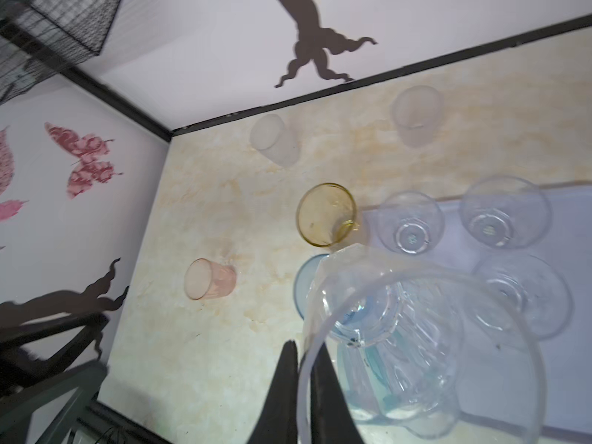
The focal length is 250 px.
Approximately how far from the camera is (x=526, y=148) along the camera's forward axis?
357mm

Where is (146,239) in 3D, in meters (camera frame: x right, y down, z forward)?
(-0.429, 0.047, 0.734)

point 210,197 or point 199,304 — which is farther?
point 210,197

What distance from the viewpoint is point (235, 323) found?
0.516 meters

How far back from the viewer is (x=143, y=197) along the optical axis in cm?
81.2

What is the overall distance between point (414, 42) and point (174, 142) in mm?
717

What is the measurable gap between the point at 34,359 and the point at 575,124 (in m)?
0.669

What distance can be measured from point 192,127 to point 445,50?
2.348 ft

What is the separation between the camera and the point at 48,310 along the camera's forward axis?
0.624 m

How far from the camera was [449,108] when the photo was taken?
1.397 ft

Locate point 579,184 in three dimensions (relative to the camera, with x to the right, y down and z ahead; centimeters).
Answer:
(38.0, -4.8, 31.9)

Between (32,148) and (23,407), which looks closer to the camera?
(23,407)

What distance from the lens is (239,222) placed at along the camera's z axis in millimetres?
585

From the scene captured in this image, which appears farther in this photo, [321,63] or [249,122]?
[249,122]

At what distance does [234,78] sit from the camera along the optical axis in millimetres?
623

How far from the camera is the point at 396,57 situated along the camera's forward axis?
50.2 centimetres

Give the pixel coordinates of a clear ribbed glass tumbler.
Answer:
(393, 334)

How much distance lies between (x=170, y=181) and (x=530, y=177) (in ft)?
2.727
